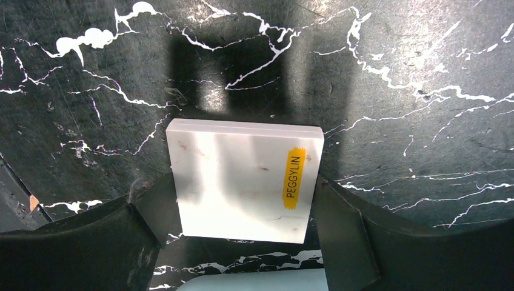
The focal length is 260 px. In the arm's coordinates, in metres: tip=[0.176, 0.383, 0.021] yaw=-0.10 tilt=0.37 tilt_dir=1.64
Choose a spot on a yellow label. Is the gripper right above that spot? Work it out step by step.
Yellow label: pixel (293, 175)
Spot straight below the gripper: (243, 179)
Offset right in the image ≈ 0.026 m
Offset up in the image ≈ 0.010 m
Image right, in the arm's axes = (cos(yaw), sin(yaw)) = (cos(-0.10), sin(-0.10)) = (0.995, -0.100)
Image up, in the arm's axes = (-sin(yaw), cos(yaw)) = (0.100, 0.995)
Move = offset right * image right + offset up * image up = 0.026 * (0.995, -0.100) + 0.010 * (0.100, 0.995) = (0.027, 0.007) m
New position = tip + move = (0.176, 0.383) + (0.027, 0.007) = (0.203, 0.390) m
Distance to move = sqrt(0.027^2 + 0.007^2) = 0.028 m
Lined up (within 0.02 m)? 0.028 >= 0.02, so no
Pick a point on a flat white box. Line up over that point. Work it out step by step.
Flat white box: pixel (242, 163)
Spot straight below the gripper: (243, 179)
Offset right in the image ≈ 0.000 m
Offset up in the image ≈ 0.016 m
Image right, in the arm's axes = (cos(yaw), sin(yaw)) = (cos(-0.10), sin(-0.10)) = (0.995, -0.100)
Image up, in the arm's axes = (-sin(yaw), cos(yaw)) = (0.100, 0.995)
Move = offset right * image right + offset up * image up = 0.000 * (0.995, -0.100) + 0.016 * (0.100, 0.995) = (0.002, 0.016) m
New position = tip + move = (0.176, 0.383) + (0.002, 0.016) = (0.178, 0.399) m
Distance to move = sqrt(0.002^2 + 0.016^2) = 0.016 m
Already lined up (within 0.02 m)? 0.016 < 0.02, so yes
